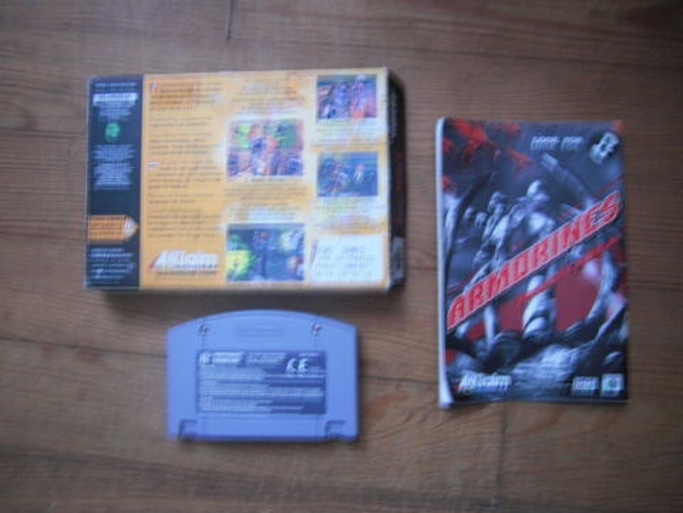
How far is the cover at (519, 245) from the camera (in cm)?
34.1
